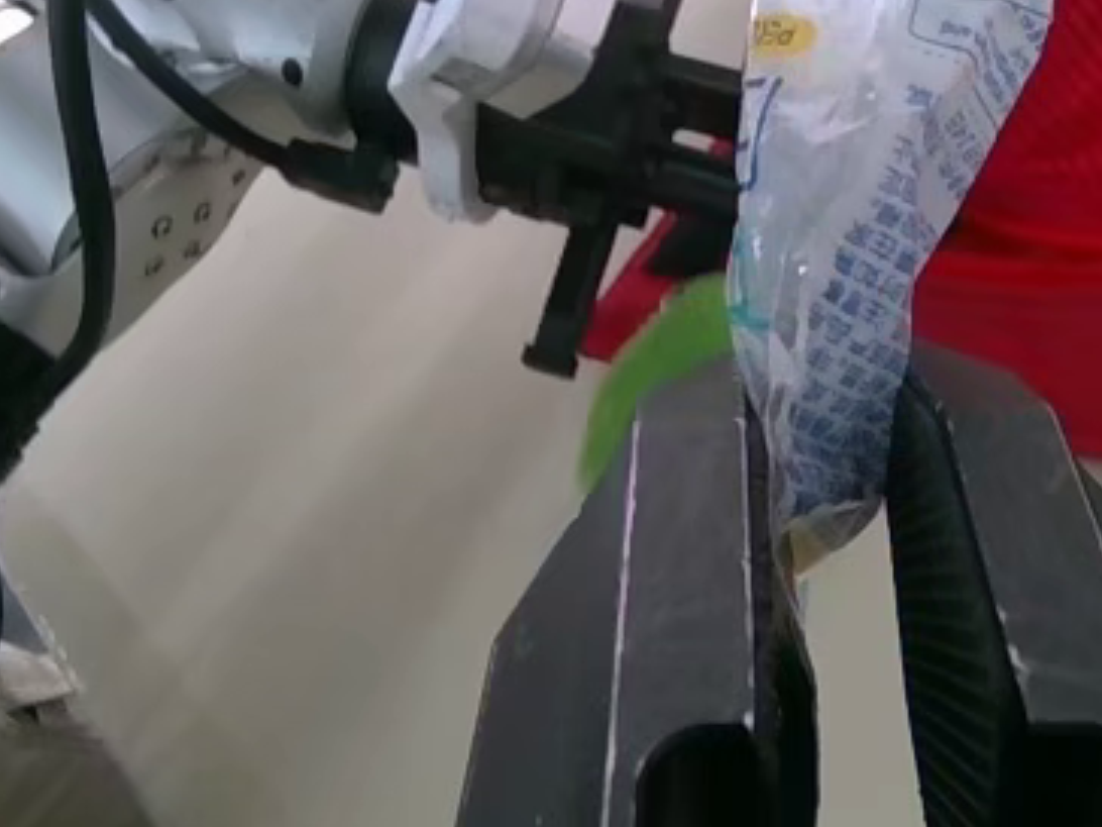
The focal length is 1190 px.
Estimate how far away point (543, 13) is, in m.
0.217
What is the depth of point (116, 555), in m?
0.415
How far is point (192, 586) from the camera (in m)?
0.374
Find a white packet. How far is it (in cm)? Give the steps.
Pixel: (903, 4)
Endpoints: (754, 28), (1002, 117)
Size in the image = √((1002 - 754)² + (117 - 28)²) = 263 px
Actual size ≈ 1.8 cm
Depth = focal length × actual size / size in the image = 1190 × 1.8 / 263 = 8.1 cm
